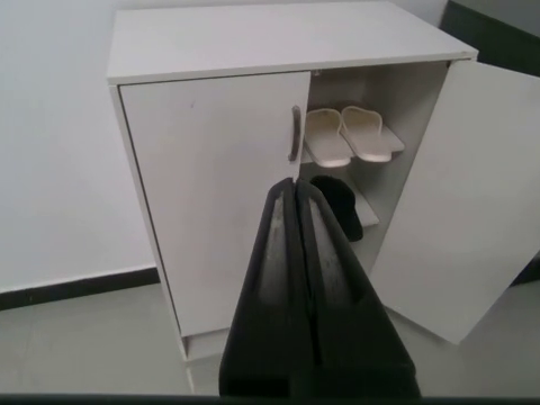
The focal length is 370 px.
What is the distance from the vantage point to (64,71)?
24.32 inches

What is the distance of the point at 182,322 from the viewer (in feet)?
2.435

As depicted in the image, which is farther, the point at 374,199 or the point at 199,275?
the point at 374,199

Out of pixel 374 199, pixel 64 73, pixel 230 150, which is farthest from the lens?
pixel 374 199

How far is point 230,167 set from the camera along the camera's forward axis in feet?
1.680

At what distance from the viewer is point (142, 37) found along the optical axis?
470mm

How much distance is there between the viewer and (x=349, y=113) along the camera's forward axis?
685 mm

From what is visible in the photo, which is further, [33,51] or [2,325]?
[2,325]

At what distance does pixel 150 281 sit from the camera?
3.349 feet

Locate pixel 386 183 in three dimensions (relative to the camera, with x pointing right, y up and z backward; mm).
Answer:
(240, 38, -758)

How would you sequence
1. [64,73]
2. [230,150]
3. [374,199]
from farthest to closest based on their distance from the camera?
[374,199] → [64,73] → [230,150]

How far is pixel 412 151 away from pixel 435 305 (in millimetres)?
350

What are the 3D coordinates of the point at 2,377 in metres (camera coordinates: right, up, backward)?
(-0.632, -0.414, -0.847)

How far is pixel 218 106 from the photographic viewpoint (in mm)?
445

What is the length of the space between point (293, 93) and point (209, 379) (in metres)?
0.716

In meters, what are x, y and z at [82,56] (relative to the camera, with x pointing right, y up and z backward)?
(-0.313, 0.244, -0.610)

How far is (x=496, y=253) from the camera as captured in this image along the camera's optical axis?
2.096 feet

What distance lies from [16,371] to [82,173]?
52.2 centimetres

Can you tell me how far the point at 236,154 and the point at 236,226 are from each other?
0.142m

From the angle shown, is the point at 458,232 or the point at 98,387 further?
the point at 98,387

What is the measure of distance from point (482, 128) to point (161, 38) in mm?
471

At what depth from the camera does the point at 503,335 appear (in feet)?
3.325

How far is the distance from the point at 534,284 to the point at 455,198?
0.762 metres
